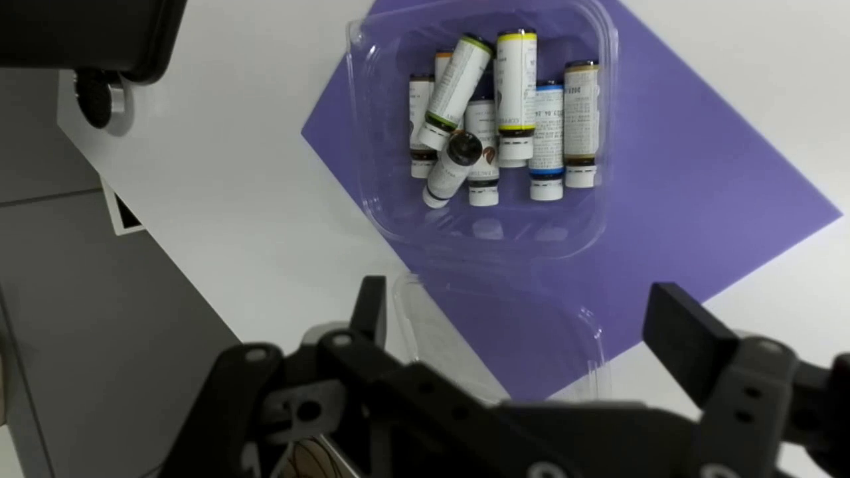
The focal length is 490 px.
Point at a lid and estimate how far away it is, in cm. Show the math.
Location: (547, 188)
Edges: (530, 189), (562, 189)
Span in the image = 562 − 530 = 32 px
Real span ≈ 2.2 cm
Depth = focal length × real span ÷ span in the image = 490 × 2.2 ÷ 32 = 33.7 cm
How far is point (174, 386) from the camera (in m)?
1.421
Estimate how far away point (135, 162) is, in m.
0.653
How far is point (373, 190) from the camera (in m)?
0.440
